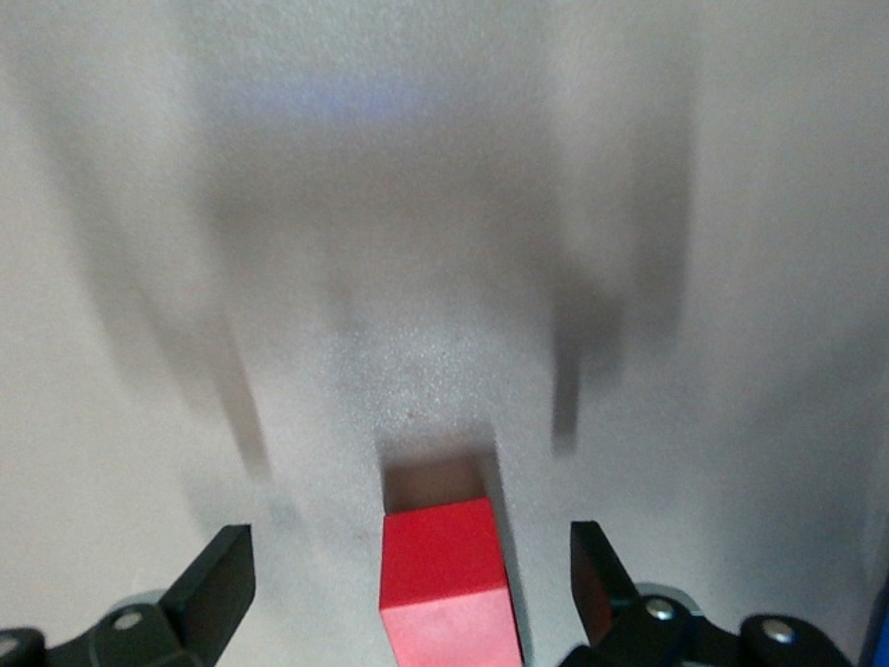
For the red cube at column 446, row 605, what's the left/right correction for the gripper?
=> Roughly 10 mm to the right.
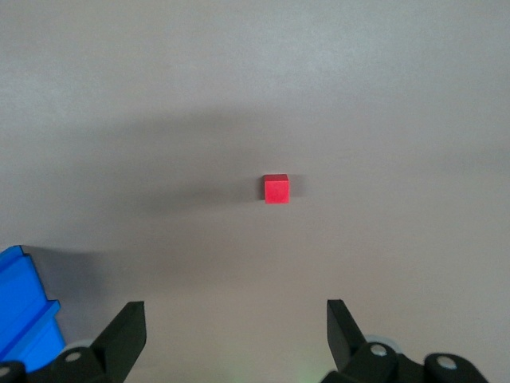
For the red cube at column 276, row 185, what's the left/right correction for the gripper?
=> Roughly 43 mm to the right.
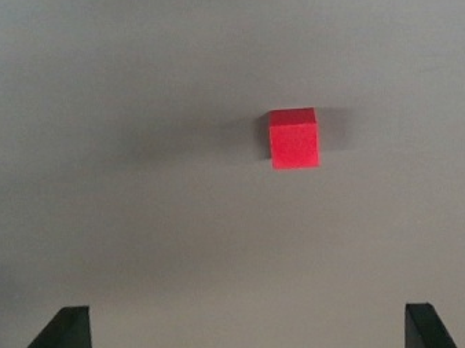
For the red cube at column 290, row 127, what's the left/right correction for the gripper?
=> Roughly 18 mm to the right.
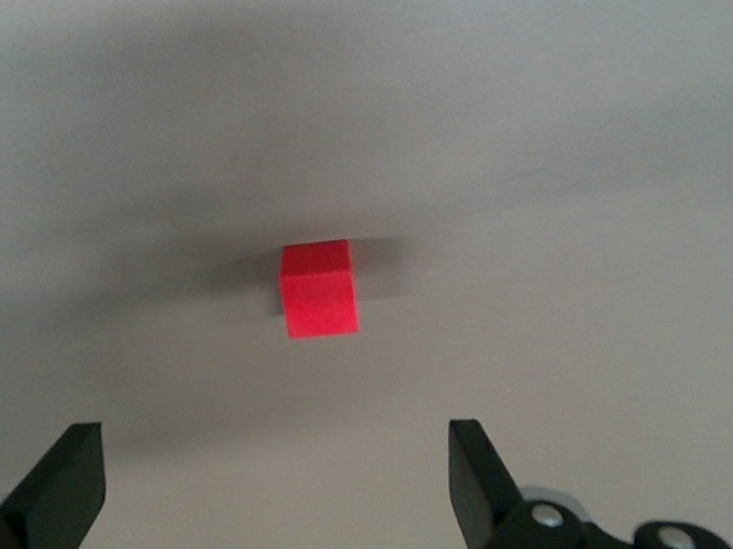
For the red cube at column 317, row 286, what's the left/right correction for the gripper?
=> Roughly 13 mm to the right.
